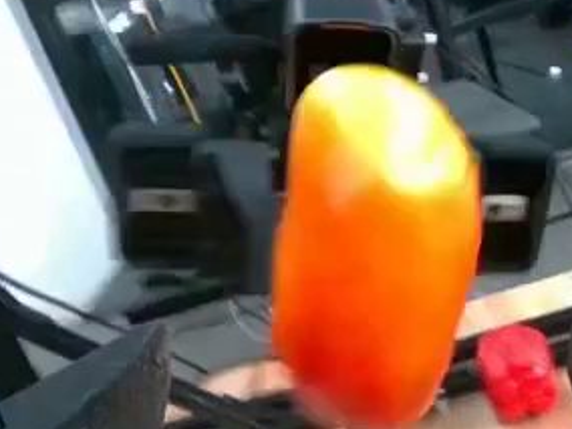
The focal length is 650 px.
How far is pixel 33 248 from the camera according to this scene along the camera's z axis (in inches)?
125.26

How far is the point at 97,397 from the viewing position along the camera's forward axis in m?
0.08

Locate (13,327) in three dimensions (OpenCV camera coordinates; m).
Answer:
(-0.271, 0.113, 0.657)

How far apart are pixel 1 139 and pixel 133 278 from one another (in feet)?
7.74

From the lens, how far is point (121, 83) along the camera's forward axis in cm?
368.9

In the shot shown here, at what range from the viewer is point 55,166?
345.9cm

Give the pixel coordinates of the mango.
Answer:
(377, 246)

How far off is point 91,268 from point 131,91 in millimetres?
1008

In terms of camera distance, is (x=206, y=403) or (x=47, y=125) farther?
(x=47, y=125)

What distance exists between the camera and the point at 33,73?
3.49 metres

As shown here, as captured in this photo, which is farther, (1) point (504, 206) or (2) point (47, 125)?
(2) point (47, 125)

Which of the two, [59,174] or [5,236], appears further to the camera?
[59,174]

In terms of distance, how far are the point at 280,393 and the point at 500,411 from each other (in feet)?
0.82

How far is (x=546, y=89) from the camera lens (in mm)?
3519

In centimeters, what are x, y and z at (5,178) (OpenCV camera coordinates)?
(-132.3, -17.0, 314.5)

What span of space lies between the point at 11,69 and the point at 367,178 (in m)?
3.57

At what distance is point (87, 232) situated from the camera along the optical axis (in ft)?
11.64

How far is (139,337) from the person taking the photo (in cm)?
9.8
